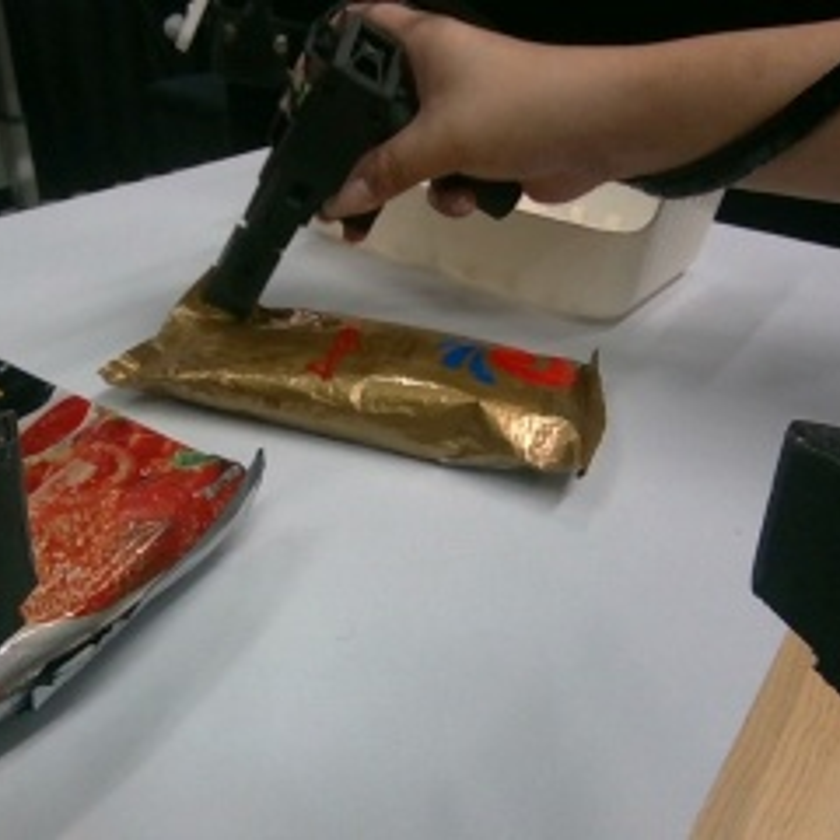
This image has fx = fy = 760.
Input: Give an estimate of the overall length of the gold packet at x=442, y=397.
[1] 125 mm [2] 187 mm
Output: 2
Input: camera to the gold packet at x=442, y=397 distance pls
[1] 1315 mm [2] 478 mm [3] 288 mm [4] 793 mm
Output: 3
